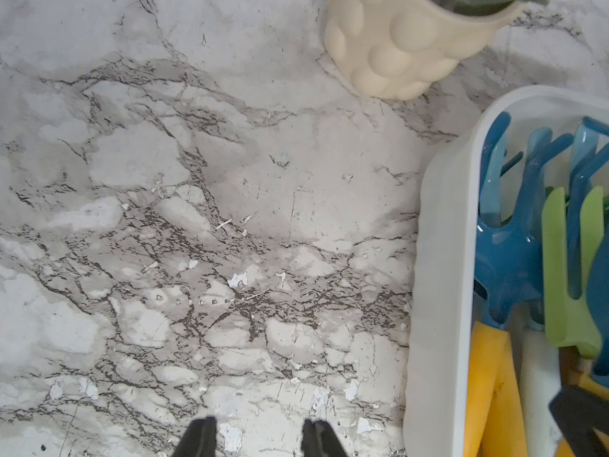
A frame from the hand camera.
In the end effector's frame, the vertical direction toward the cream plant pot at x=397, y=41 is up.
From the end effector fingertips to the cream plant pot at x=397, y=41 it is 0.19 m.
